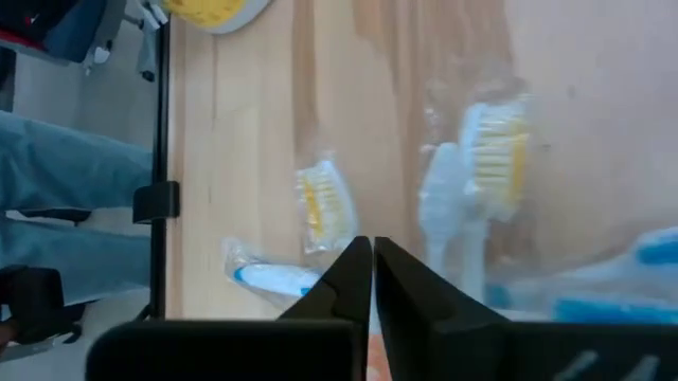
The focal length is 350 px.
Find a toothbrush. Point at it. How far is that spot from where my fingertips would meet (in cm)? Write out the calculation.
Where the fingertips would meet: at (372, 249), depth: about 10.9 cm
Toothbrush: at (441, 191), depth: about 12.8 cm
Forward = object depth - fingertip depth = 12.8 - 10.9 = 1.9 cm
Right of the fingertips: about 2.8 cm
Down from the fingertips: about -1.9 cm
Distance = sqrt(forward^2 + right^2 + down^2) = sqrt(1.9^2 + 2.8^2 + (-1.9)^2) = 3.9 cm
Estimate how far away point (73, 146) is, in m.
0.665
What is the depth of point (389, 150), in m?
0.147
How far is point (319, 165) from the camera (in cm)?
16.8
